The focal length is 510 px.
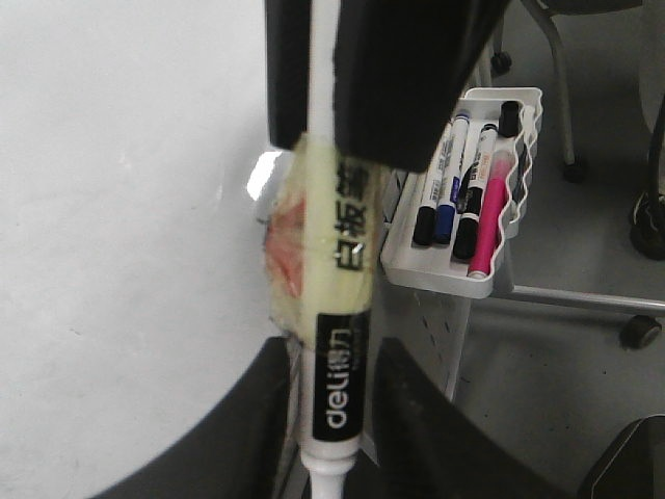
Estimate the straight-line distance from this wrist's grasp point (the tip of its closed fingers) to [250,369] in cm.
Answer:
2.3

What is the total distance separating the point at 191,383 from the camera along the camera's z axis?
187 millimetres

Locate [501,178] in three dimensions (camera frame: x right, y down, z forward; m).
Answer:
(0.147, -0.044, 0.449)

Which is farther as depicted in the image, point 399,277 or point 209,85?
point 399,277

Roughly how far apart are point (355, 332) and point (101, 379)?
0.362 feet

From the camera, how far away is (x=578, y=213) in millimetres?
1287

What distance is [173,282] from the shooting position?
0.195m

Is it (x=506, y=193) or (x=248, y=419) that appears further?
(x=506, y=193)

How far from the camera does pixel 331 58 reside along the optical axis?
0.096m

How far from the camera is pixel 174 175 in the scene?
0.685 ft

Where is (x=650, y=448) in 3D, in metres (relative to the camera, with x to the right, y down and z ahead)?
(0.493, 0.341, 0.800)

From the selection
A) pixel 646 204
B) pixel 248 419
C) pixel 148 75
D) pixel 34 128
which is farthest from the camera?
pixel 646 204

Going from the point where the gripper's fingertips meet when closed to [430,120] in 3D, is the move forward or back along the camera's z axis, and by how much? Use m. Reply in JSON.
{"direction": "back", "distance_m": 0.018}

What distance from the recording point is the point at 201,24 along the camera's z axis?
237 millimetres

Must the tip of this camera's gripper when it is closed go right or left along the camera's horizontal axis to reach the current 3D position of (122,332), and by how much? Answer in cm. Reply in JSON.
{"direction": "left", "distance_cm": 7.4}

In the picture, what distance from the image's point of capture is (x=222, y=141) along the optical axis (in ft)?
0.735

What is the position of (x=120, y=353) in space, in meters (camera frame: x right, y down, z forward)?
(-0.074, 0.043, 0.179)

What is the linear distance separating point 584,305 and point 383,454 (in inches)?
44.11

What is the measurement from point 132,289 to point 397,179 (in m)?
0.311

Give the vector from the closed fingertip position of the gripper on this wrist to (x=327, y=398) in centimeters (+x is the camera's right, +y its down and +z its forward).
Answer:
(-0.1, 0.3, -0.7)

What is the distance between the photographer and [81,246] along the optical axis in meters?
0.184

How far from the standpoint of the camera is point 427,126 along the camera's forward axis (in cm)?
9.9

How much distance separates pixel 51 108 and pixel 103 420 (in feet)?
0.376

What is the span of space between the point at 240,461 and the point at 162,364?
0.352ft

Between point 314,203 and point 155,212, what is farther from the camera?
point 155,212

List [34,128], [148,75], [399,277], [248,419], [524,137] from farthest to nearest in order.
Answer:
[524,137] → [399,277] → [148,75] → [34,128] → [248,419]

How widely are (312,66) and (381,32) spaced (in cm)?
1.9
